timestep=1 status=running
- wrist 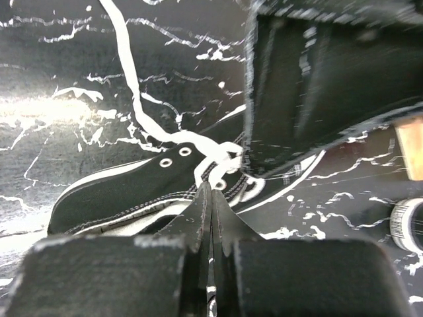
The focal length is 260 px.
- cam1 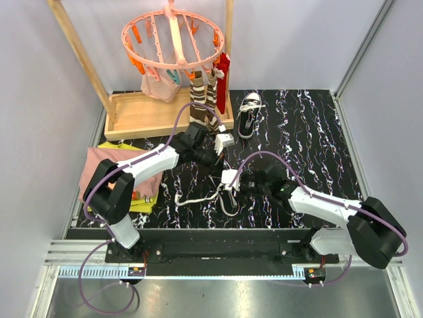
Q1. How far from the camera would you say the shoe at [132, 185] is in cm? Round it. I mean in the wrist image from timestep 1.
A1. 17 cm

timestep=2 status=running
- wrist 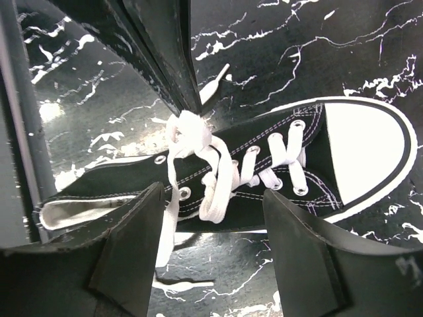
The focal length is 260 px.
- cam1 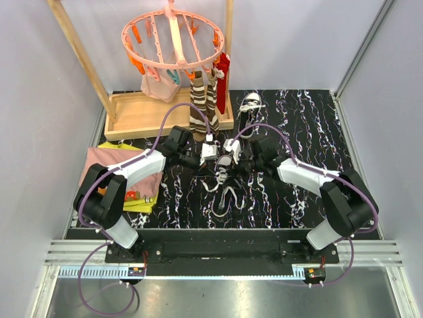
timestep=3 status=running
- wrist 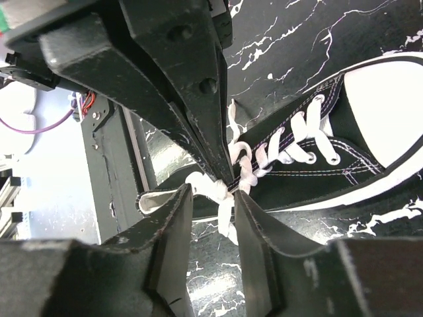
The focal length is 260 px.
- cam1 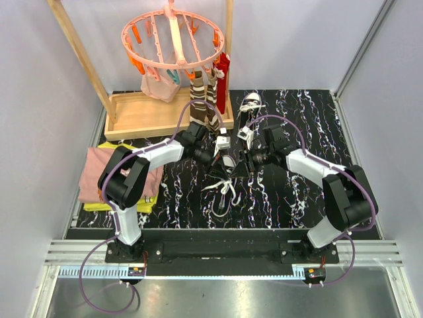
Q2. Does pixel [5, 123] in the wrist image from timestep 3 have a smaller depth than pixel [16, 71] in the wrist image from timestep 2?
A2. nope

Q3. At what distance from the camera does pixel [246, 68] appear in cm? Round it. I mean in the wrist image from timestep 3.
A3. 27 cm

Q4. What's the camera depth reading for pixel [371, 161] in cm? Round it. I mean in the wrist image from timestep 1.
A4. 32 cm

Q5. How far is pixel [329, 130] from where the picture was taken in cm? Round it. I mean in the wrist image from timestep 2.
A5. 16 cm

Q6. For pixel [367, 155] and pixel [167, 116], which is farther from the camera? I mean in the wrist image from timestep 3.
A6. pixel [367, 155]

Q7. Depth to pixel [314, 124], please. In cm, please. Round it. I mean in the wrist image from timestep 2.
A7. 16 cm

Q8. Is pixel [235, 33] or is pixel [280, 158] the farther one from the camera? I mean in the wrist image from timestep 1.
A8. pixel [235, 33]

